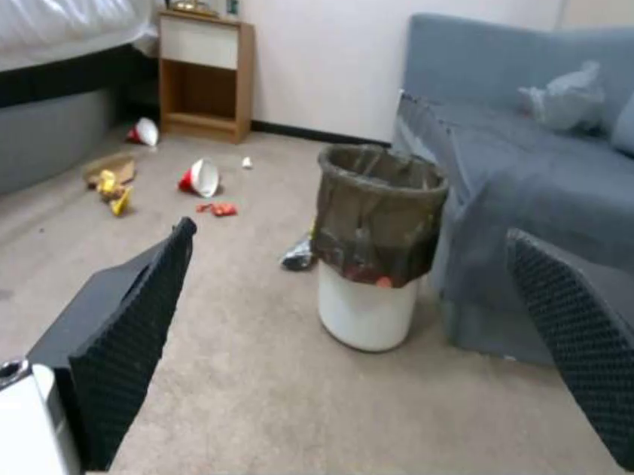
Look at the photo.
Can you tell if pixel (118, 193) is closer to the camera than the trash can at (373, 248)?
no
What is the distance between the camera and pixel (564, 164)?
75.7 cm from the camera.
How far is pixel (89, 147) from me, looking through this camera?
Somewhere near 137.7 cm.
Can you tell how far pixel (39, 139) is from the camera?
Roughly 111.7 cm.
Is pixel (163, 258) less than 20 cm from the camera?
yes
